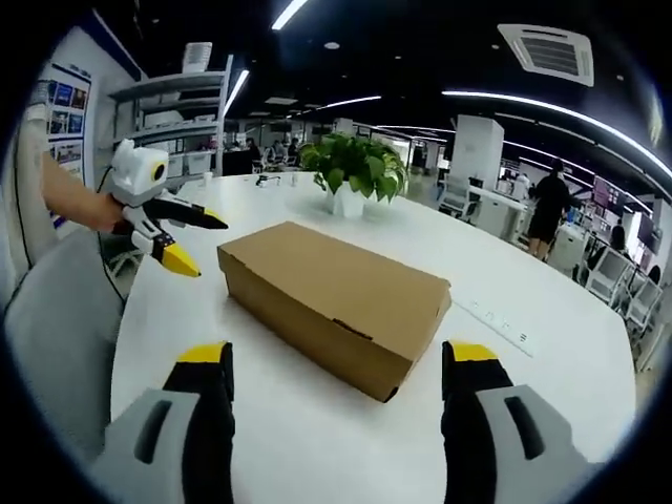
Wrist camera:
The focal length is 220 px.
Taking depth into account, the surface at (456, 101) and the surface at (310, 184) are 183.2 in apart.
Taking depth into account, the surface at (429, 132) and the surface at (216, 300) are 250.4 in apart.
Taking depth into account, the surface at (221, 198) and the surface at (412, 298) are 36.7 in apart.
Behind the surface at (412, 298), at a greater camera distance, sits the surface at (216, 300), by 3.4 in.
Weighing the surface at (429, 132) against the surface at (456, 101) for camera distance, the nearer is the surface at (456, 101).
